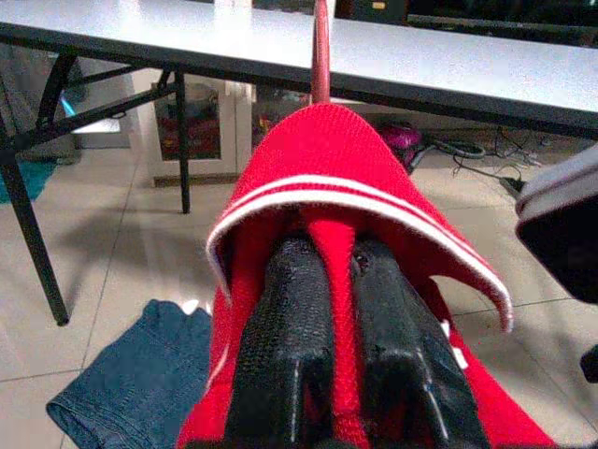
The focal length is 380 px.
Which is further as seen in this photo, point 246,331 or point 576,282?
point 576,282

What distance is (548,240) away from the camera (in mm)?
128

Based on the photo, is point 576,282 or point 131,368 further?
point 131,368

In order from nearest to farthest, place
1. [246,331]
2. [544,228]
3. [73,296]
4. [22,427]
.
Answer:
[246,331] < [544,228] < [22,427] < [73,296]

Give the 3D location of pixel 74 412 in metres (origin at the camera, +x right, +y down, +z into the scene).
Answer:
(-0.442, 0.364, 0.736)

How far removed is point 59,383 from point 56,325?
0.542 ft

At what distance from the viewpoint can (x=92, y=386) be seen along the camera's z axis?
78.1 centimetres

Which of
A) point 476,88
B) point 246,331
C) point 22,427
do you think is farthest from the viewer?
point 22,427

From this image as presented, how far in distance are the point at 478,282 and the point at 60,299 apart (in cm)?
100.0

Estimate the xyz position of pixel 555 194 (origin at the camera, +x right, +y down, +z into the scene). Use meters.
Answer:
(0.085, -0.010, 0.126)

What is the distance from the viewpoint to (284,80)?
0.442m

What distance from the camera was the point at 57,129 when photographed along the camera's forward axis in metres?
0.773

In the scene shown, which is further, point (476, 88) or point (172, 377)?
point (172, 377)

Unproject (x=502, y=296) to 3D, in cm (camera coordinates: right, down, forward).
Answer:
(4.2, 1.5, 8.0)

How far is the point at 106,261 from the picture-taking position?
109.2 centimetres

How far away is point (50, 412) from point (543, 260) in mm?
896

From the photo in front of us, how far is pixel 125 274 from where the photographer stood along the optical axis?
3.476 feet

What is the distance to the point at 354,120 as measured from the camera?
0.322 ft

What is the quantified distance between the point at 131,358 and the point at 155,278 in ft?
0.879

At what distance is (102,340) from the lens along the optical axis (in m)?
0.887

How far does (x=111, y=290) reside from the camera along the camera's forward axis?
1008mm

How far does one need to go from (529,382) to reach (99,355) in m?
1.004
